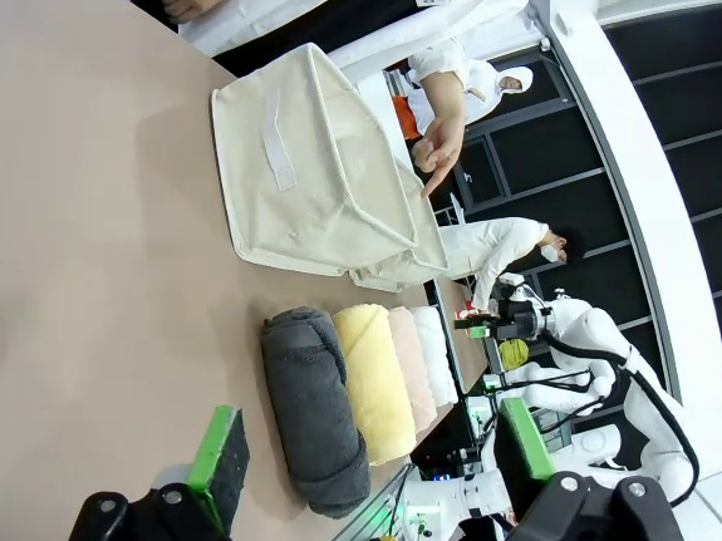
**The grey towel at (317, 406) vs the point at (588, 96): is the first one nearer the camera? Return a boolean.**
true

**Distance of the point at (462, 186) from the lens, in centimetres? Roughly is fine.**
roughly 462 cm

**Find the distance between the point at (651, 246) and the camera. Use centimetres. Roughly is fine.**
roughly 360 cm

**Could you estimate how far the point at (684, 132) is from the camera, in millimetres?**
roughly 3443 mm

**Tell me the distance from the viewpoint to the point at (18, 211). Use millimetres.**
roughly 230 mm

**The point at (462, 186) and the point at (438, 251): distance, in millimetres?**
roughly 3826 mm

